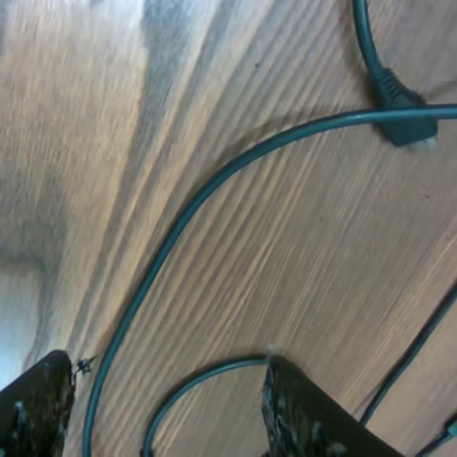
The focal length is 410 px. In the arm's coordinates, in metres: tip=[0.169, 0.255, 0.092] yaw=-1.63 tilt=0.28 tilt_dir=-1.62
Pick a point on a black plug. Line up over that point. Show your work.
Black plug: at (410, 132)
Spot straight below the gripper: (105, 201)
Error right in the picture ≈ 0.160 m
Error up in the picture ≈ 0.025 m
Picture right, in the arm's axes = (cos(yaw), sin(yaw)) = (cos(-1.63), sin(-1.63)) = (-0.059, -0.998)
Picture up, in the arm's axes = (-sin(yaw), cos(yaw)) = (0.998, -0.059)
Move = error right · picture right + error up · picture up = 0.160 · (-0.059, -0.998) + 0.025 · (0.998, -0.059) = (0.016, -0.161) m
New position = tip + move = (0.169, 0.255) + (0.016, -0.161) = (0.185, 0.094) m
Length of the move = √(0.016² + (-0.161)²) = 0.162 m
Lined up before the move (within 0.02 m)? 0.162 ≥ 0.02, so no
